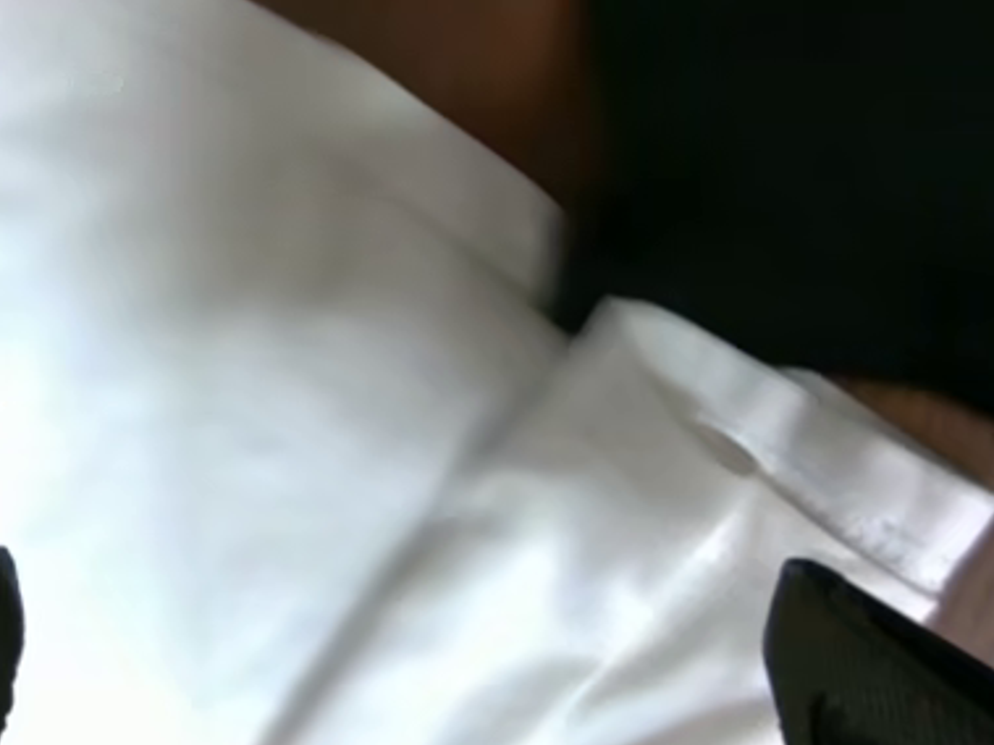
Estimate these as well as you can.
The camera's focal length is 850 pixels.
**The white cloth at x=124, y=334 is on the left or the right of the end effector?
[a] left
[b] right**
a

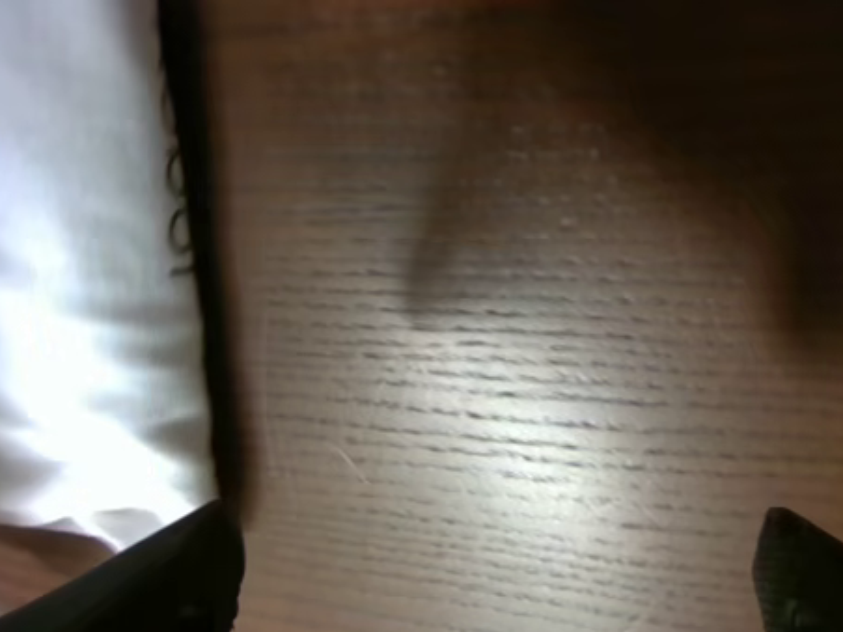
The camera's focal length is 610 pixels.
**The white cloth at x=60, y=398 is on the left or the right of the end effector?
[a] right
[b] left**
b

